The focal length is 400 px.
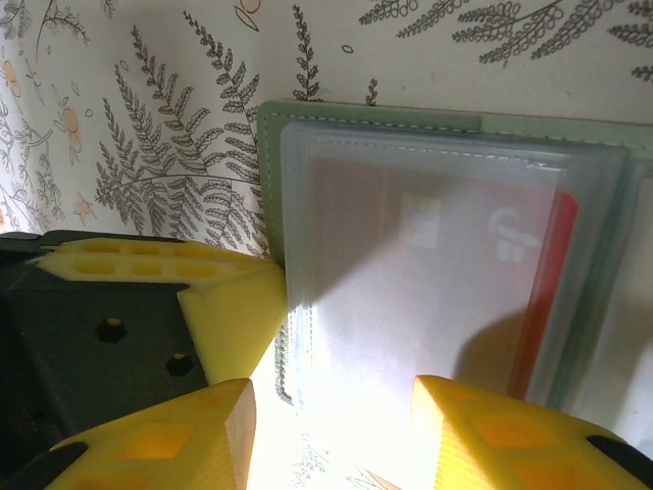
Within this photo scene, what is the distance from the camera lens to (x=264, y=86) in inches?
4.39

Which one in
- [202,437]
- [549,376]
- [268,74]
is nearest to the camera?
[202,437]

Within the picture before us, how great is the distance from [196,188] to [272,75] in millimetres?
55

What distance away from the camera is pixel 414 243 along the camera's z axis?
0.10 m

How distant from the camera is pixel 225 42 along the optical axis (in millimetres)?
114

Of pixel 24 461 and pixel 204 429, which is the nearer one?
pixel 204 429

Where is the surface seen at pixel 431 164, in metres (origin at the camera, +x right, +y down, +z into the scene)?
(0.023, -0.018, 0.088)

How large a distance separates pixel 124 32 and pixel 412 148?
0.383 feet

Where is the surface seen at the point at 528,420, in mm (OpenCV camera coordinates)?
(35, 31, 69)

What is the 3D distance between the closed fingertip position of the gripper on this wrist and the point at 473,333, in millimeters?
36

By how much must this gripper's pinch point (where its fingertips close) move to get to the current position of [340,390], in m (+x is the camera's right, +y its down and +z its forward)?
(0.002, 0.012, 0.038)

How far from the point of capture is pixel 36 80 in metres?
0.19

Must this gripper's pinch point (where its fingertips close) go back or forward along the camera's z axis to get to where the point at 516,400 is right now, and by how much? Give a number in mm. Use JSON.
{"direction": "back", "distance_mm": 18}

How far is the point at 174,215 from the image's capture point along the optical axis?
6.21 inches

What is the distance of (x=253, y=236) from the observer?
0.441 ft

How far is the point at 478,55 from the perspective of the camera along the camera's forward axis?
3.09 inches

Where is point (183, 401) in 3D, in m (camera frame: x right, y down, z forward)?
(-0.029, 0.031, 0.078)

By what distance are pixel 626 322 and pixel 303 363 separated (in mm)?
94

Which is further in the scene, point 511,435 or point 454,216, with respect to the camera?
point 454,216

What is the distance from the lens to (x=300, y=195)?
0.11m

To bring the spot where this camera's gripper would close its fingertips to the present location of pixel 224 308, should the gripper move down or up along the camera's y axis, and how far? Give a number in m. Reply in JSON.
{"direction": "up", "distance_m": 0.020}

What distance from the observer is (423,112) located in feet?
0.28

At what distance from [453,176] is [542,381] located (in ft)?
0.17

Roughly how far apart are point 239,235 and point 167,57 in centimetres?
6.3

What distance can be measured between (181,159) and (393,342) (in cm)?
9.8

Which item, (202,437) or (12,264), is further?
(12,264)

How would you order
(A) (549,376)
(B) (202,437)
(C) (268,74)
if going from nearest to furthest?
(B) (202,437) → (A) (549,376) → (C) (268,74)
